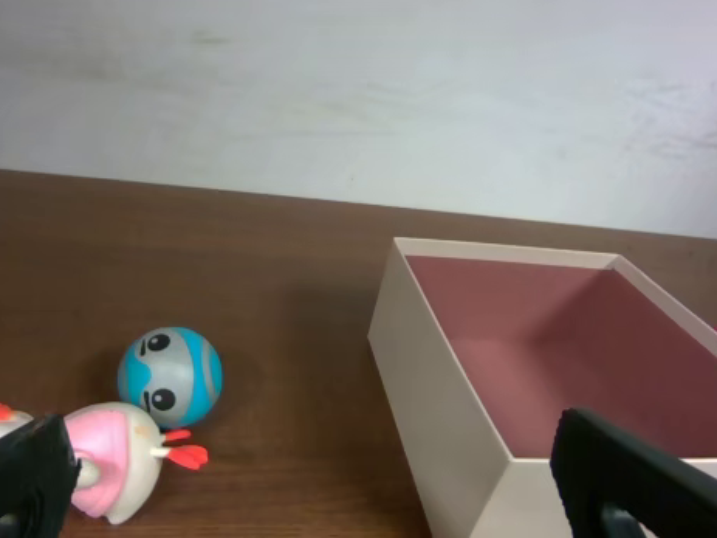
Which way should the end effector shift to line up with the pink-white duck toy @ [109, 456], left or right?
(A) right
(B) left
B
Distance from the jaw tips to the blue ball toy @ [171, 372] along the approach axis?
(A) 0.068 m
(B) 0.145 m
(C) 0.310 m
B
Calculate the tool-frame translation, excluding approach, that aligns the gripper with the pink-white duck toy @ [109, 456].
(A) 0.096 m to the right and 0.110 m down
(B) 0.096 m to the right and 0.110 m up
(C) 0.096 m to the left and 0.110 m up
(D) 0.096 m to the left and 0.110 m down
D
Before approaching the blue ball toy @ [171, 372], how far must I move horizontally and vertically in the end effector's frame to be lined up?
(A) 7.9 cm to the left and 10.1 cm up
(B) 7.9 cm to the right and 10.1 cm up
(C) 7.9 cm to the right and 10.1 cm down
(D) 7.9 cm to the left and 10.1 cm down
D
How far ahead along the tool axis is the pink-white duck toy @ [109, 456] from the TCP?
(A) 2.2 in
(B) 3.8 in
B
